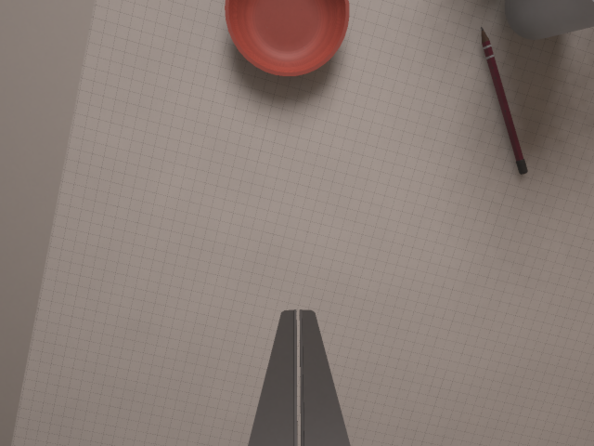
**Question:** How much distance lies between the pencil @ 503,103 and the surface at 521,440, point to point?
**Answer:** Estimated: 33.4 centimeters.

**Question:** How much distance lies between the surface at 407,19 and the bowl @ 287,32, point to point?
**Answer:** Estimated: 10.4 centimeters.

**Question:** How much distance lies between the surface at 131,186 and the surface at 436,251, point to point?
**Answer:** Estimated: 28.1 centimeters.

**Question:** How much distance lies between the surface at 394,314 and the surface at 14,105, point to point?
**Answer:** Estimated: 97.4 centimeters.

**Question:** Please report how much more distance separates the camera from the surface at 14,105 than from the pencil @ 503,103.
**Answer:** Depth difference is 57.7 centimeters.

